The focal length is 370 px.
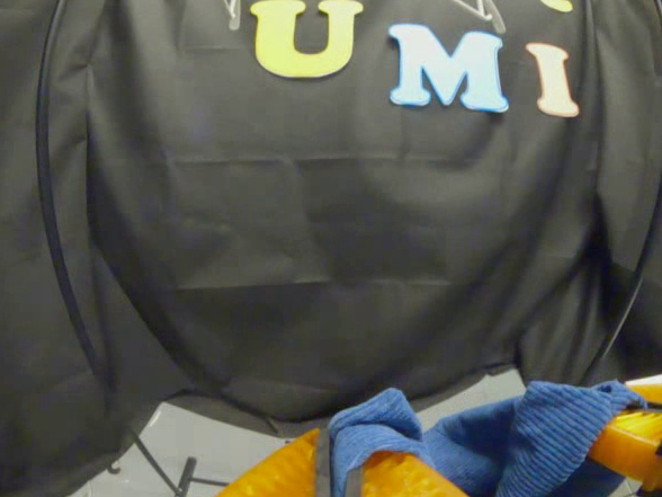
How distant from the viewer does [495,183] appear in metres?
0.601

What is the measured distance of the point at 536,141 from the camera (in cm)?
58.4

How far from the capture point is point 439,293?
657 mm

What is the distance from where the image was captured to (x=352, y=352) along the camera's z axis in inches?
27.81

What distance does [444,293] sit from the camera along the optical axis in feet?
2.161

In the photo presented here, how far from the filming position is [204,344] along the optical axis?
69.7 centimetres

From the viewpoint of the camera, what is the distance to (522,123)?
57.9 centimetres

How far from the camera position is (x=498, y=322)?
70.6 centimetres
